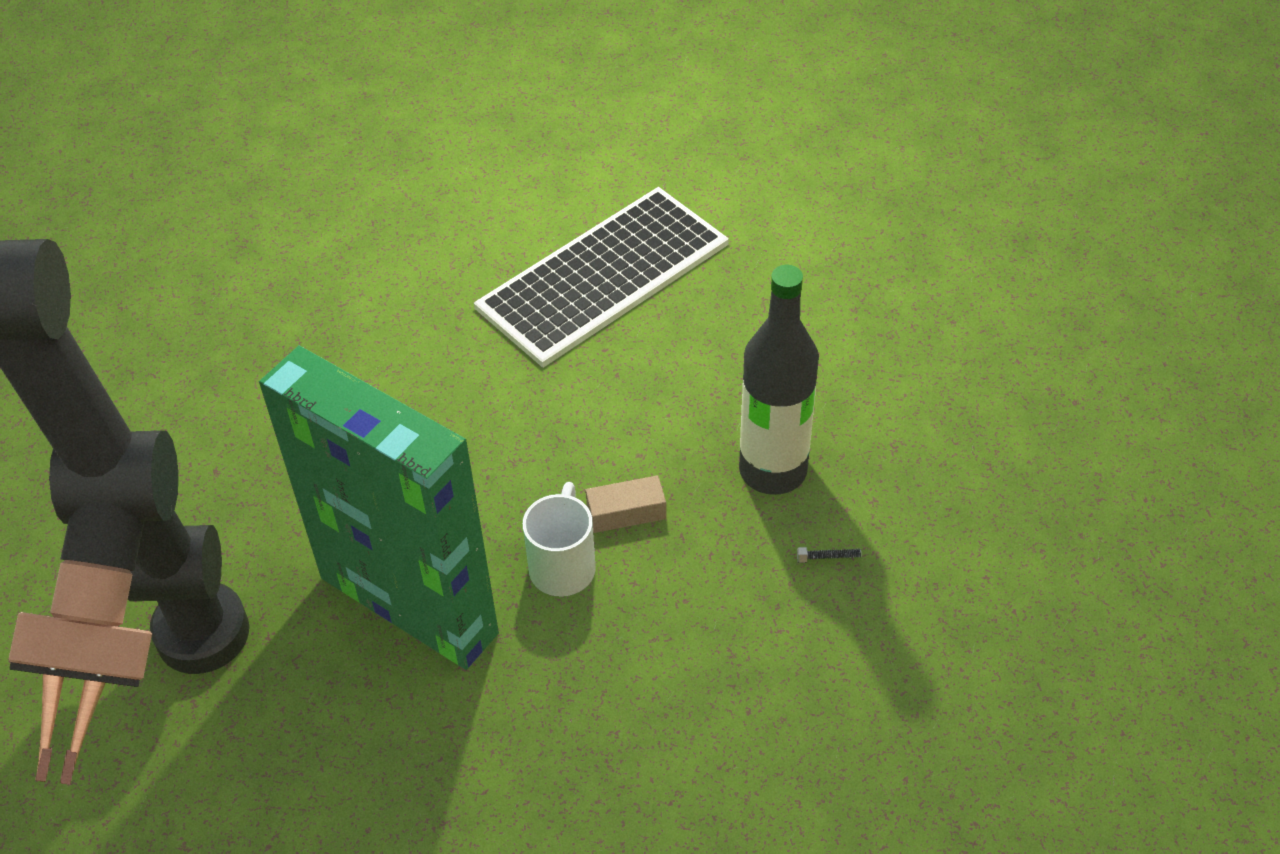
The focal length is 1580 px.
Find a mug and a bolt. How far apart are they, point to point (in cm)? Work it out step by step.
Mug: at (560, 531), depth ≈ 167.8 cm
Bolt: at (826, 554), depth ≈ 166.5 cm
Gap in the image plane ≈ 28.2 cm
Depth gap = 167.8 − 166.5 = 1.3 cm
Distance = √(gap in the image plane² + depth gap²) = √(28.2² + 1.3²) = 28.2 cm
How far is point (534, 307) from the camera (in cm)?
189.5
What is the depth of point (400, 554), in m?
1.497
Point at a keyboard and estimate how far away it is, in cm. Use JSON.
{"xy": [600, 276], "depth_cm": 192.2}
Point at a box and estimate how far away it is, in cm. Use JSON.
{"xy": [385, 504], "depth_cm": 143.9}
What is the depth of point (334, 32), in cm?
226.7
